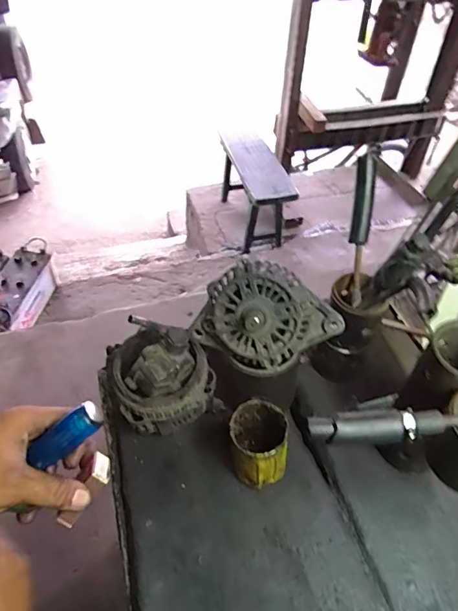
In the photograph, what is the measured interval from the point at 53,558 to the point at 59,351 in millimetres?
903

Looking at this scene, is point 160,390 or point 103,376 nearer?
point 160,390

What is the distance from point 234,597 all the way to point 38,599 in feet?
3.282

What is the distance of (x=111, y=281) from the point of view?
8.699 feet

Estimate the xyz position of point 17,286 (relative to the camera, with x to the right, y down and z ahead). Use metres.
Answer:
(-1.016, -0.092, 2.198)

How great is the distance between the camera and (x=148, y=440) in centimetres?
68.9

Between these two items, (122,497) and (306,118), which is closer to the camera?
(122,497)

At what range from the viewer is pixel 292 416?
713mm

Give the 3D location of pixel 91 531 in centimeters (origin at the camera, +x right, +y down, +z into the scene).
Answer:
(-40.3, 66.2, 133.9)

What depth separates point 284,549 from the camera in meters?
0.584

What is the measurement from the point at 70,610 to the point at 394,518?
1069 millimetres

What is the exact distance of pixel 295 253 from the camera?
107.40 inches

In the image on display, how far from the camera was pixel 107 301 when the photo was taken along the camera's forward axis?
2533mm

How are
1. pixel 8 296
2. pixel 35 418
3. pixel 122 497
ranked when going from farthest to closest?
pixel 8 296, pixel 122 497, pixel 35 418

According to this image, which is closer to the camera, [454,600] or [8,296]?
[454,600]

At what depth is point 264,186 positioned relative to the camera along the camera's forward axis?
2295 mm

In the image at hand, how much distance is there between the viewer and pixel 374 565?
22.35 inches

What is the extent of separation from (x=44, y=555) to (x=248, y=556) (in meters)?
0.984

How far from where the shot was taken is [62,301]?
97.68 inches

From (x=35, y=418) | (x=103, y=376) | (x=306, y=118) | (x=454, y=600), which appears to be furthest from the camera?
(x=306, y=118)

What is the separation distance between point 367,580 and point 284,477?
0.518ft

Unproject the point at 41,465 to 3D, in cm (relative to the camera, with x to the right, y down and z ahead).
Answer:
(-15.7, 13.4, 38.1)

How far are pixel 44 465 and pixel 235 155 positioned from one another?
97.85 inches
